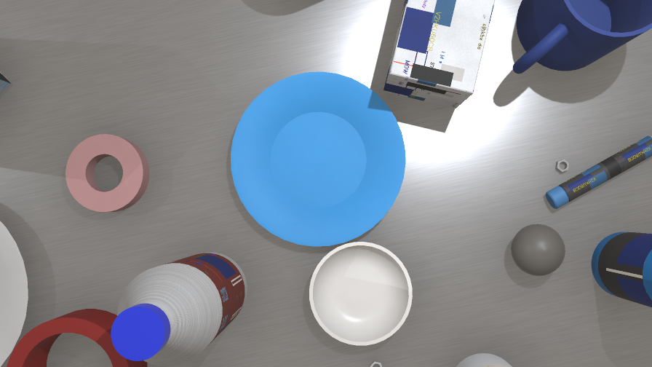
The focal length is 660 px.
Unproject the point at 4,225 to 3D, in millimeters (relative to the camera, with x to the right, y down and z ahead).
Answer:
(-274, 36, 564)

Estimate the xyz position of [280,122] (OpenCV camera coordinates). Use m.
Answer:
(-0.039, -0.053, 0.573)

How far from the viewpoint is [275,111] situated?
0.57 meters

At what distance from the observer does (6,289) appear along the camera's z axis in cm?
56.6

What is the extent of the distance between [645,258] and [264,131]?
31.3 centimetres

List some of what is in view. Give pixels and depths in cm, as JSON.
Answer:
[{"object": "mug", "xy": [577, 31], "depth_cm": 48.0}, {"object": "plate", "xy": [318, 159], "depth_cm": 57.4}, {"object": "ball", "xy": [538, 250], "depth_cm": 52.9}]

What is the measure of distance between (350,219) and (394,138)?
0.08 m

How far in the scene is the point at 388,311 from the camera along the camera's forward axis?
56.4 centimetres

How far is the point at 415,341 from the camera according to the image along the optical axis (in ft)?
1.87

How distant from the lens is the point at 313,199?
0.57 meters

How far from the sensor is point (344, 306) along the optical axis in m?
0.57

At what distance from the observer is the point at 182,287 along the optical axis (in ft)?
1.36

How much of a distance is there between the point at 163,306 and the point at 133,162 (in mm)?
204

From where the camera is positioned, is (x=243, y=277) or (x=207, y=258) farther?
(x=243, y=277)

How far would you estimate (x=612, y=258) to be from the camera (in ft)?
1.73

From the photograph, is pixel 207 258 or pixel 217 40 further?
pixel 217 40

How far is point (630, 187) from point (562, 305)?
11.7 centimetres

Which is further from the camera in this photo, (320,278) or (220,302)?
(320,278)
